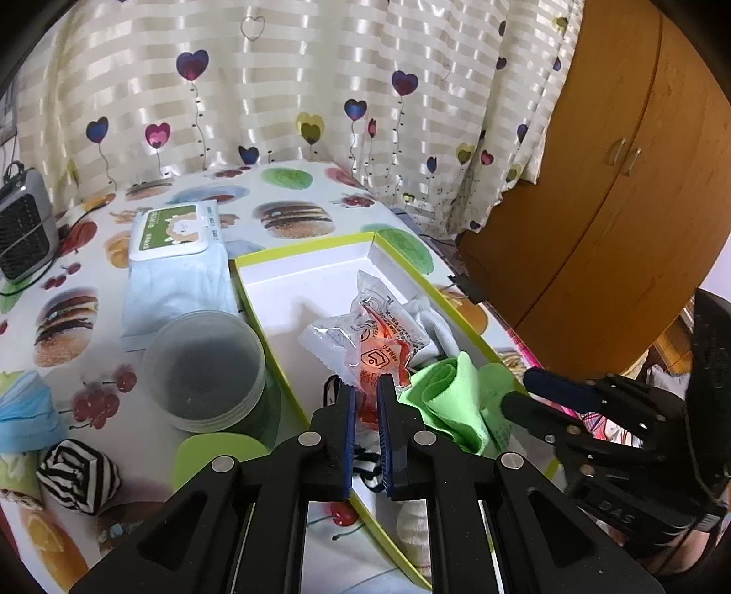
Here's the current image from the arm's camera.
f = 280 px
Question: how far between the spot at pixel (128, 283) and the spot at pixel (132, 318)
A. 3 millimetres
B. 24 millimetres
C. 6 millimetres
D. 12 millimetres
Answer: B

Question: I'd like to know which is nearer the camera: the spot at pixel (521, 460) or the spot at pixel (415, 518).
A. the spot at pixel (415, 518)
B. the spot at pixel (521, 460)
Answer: B

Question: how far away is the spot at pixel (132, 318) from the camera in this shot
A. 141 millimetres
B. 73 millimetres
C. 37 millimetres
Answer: A

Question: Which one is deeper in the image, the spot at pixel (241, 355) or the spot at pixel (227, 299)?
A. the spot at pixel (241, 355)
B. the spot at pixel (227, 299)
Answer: B

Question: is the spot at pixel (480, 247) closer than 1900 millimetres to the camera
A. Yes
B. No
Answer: A

